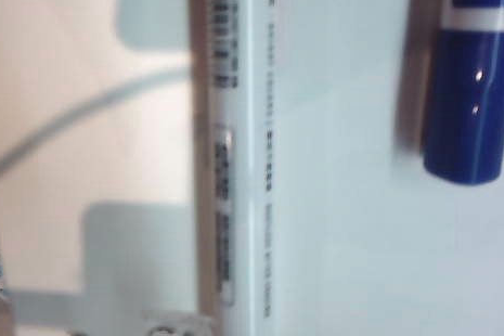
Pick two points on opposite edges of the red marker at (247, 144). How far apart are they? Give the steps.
Real size ≈ 1.4 cm
Edges: (212, 145), (273, 144)
Apparent size = √((273 - 212)² + (145 - 144)²) = 61 px
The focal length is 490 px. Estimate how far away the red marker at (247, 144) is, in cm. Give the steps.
Distance from the camera = focal length · real size / apparent size = 490 · 1.4 / 61 = 11.2 cm
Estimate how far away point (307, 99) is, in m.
0.120
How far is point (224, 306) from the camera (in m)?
0.124
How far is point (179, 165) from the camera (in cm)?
13.0
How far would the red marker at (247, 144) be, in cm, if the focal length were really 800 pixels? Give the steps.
Distance from the camera = focal length · real size / apparent size = 800 · 1.4 / 61 = 18.4 cm
